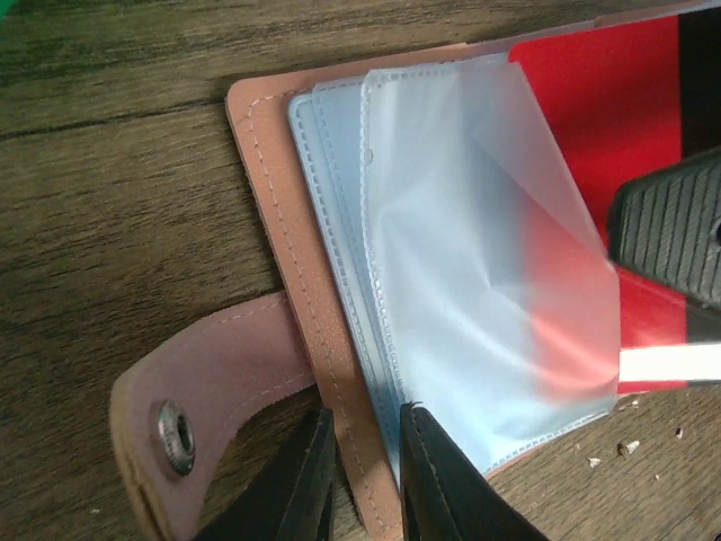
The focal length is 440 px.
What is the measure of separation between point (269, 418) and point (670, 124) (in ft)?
0.362

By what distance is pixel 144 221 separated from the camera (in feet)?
0.270

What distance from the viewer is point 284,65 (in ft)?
0.299

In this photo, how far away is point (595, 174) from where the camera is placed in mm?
105

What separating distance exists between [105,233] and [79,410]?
33 millimetres

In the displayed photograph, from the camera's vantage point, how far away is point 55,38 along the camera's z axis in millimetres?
76

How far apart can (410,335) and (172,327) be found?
0.050m

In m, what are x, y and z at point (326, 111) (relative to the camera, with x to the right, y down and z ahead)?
(-0.008, -0.033, 0.090)

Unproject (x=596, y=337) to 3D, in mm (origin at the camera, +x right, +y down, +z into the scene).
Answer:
(59, 16, 112)

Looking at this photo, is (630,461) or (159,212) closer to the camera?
(159,212)

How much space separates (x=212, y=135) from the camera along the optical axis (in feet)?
0.283

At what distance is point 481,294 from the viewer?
10.4 centimetres

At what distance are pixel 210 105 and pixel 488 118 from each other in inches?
2.39

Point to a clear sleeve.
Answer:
(473, 259)

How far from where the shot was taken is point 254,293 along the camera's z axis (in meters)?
0.091

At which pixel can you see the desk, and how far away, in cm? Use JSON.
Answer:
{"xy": [113, 225], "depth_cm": 8.0}

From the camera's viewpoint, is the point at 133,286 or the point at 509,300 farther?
the point at 509,300

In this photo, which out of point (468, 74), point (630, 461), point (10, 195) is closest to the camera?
point (10, 195)

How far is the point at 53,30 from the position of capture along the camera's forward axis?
7.6 cm
